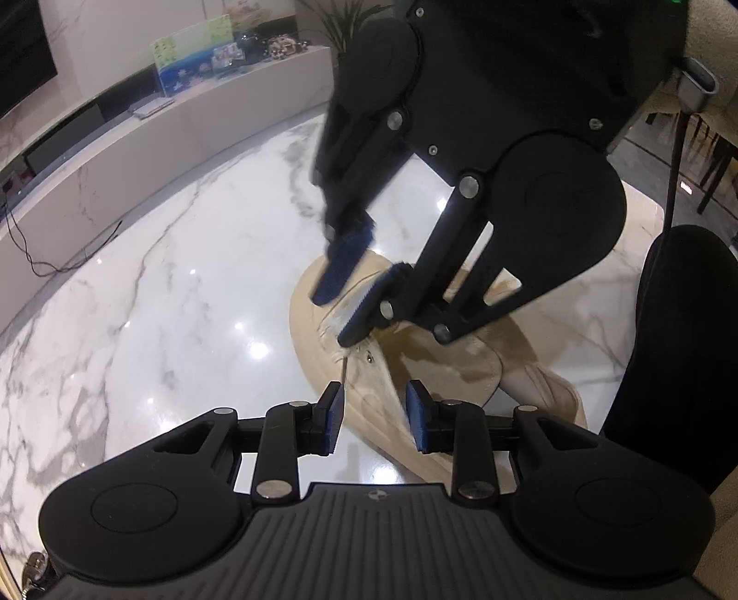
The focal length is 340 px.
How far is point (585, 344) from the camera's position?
273mm

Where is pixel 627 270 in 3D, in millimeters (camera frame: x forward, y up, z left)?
(323, 43, -294)

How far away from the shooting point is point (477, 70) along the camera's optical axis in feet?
0.284

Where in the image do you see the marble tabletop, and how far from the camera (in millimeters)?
(184, 300), 316 millimeters

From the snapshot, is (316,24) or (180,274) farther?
(316,24)

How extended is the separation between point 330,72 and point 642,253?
1664 millimetres

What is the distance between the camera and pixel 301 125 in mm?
530

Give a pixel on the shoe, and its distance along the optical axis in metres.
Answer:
[415,369], 0.207 metres

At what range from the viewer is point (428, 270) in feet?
0.398

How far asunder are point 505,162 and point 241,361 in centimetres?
25.6

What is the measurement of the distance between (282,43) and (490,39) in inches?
67.51

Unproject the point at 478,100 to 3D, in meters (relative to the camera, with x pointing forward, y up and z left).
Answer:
(0.091, 0.065, -0.032)

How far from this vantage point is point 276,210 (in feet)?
1.277

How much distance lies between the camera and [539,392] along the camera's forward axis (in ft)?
0.610

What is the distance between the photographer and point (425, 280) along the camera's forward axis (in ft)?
0.406

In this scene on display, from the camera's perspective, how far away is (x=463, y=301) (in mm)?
116

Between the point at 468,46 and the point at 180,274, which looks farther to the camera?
the point at 180,274

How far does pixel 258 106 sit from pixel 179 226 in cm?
123.8

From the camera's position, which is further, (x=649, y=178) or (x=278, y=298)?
(x=649, y=178)
